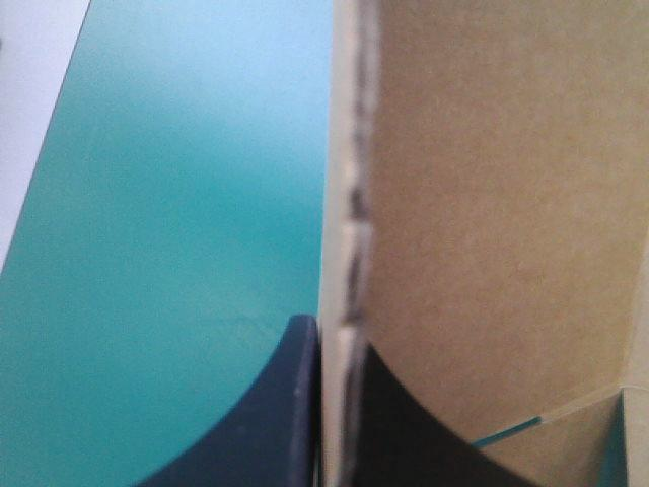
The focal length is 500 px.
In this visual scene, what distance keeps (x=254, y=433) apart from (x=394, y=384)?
0.03m

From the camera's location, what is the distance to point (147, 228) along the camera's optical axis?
1.312ft

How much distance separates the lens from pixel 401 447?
2.60 inches

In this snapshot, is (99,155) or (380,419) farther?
(99,155)

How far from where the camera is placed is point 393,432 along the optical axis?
70 millimetres

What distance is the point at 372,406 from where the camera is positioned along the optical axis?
3.05 inches

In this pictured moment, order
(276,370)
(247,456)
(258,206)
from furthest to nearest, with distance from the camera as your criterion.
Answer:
1. (258,206)
2. (276,370)
3. (247,456)

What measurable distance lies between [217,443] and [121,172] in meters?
0.38

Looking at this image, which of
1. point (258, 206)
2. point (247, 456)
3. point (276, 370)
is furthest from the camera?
point (258, 206)

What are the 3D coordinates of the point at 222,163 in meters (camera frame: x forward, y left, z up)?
(0.369, 0.072, 0.040)

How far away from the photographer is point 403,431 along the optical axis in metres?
0.07

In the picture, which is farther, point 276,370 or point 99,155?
point 99,155

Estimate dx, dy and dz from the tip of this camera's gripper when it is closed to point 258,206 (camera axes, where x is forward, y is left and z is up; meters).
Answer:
(0.238, 0.046, 0.040)

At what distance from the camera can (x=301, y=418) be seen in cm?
7.5

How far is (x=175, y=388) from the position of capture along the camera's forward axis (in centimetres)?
39.3

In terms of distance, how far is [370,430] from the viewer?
0.232 feet

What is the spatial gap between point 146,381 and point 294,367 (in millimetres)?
359

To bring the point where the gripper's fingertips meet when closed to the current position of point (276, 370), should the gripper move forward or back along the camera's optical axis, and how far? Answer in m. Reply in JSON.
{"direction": "back", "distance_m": 0.031}

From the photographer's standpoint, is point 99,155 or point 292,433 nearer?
point 292,433

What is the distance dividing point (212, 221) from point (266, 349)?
102mm

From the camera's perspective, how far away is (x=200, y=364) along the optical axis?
15.08 inches

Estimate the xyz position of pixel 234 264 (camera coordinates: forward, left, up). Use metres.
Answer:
(0.367, 0.063, -0.034)

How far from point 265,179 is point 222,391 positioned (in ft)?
0.53

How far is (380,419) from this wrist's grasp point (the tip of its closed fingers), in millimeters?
47

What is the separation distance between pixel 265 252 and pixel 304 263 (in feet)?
0.10

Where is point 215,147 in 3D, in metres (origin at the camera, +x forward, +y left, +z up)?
(0.372, 0.078, 0.053)
